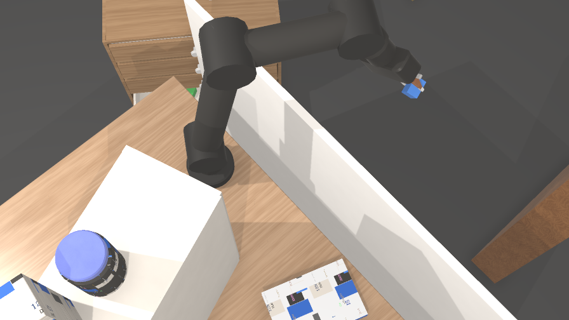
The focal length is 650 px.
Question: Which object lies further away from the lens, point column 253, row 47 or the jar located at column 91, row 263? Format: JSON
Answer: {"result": "point column 253, row 47"}

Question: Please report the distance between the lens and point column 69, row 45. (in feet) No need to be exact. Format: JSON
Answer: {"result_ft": 9}

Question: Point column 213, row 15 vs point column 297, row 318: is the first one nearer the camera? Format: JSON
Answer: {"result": false}

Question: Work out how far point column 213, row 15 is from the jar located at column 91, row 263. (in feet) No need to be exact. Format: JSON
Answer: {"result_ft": 4}

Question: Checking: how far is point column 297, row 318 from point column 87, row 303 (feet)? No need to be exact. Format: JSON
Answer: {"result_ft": 2}

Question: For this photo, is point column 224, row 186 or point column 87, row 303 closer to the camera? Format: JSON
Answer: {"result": "point column 87, row 303"}

